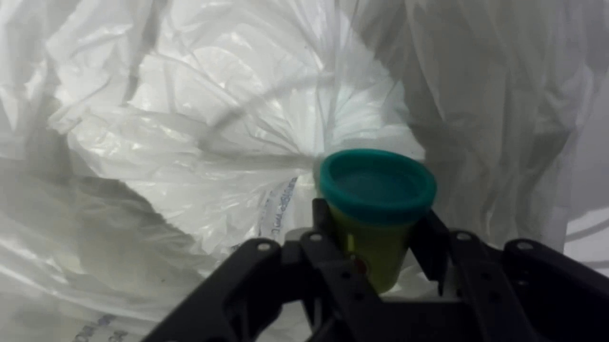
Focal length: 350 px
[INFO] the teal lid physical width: 48 millimetres
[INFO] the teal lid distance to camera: 156 millimetres
